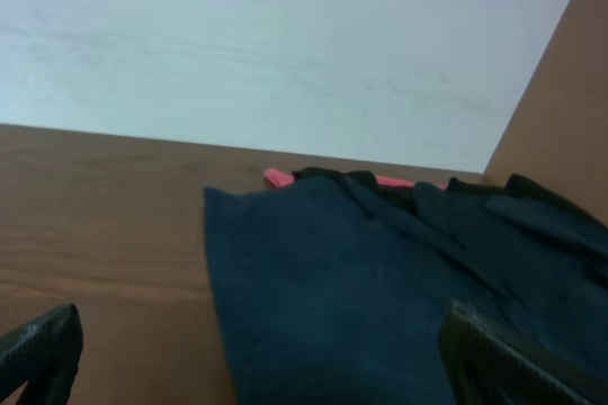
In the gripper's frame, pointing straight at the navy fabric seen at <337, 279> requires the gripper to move down.
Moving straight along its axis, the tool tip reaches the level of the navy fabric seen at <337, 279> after 21.4 cm.
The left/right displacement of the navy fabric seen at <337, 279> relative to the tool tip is 7.4 cm to the right.
